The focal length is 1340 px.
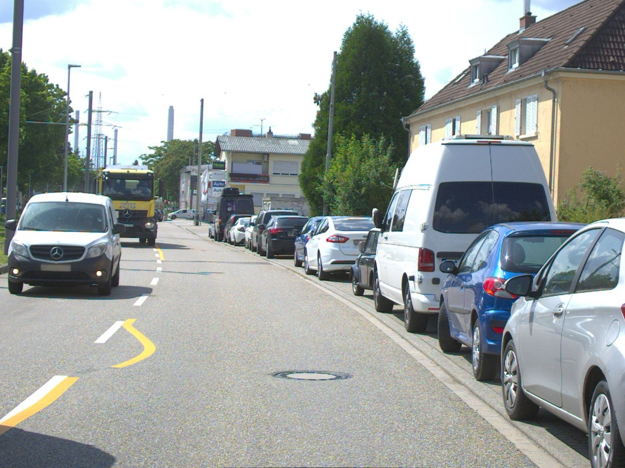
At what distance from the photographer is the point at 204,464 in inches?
313

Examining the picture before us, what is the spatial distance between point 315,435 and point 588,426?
1972 mm

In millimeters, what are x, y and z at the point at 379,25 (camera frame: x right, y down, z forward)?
(3976, -12335, 79758)

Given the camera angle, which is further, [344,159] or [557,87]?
[344,159]

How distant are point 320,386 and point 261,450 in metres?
3.11

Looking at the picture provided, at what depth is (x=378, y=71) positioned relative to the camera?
79.1 m

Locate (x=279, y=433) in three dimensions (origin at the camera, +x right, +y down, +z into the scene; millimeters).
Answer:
(-222, 1351, 9135)

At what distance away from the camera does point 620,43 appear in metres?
44.4

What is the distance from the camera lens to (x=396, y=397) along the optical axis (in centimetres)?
1101

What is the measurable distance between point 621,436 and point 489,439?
195 cm

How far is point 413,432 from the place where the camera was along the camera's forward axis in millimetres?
9330

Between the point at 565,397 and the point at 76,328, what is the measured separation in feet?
31.1

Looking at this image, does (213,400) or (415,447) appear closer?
(415,447)

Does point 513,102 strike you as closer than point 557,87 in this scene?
No

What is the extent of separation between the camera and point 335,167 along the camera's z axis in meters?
78.6

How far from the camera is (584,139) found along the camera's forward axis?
4372cm

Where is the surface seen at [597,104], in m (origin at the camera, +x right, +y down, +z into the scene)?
(9.32, -4.22, 43.74)

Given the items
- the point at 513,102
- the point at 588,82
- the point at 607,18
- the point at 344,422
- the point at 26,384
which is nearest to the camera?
the point at 344,422

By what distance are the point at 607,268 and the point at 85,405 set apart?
169 inches

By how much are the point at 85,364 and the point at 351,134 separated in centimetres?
6321

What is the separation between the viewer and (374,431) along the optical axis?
9.32 meters

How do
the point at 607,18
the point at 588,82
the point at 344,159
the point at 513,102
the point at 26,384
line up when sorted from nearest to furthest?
the point at 26,384 < the point at 588,82 < the point at 607,18 < the point at 513,102 < the point at 344,159

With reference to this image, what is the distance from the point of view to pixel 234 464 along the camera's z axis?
314 inches
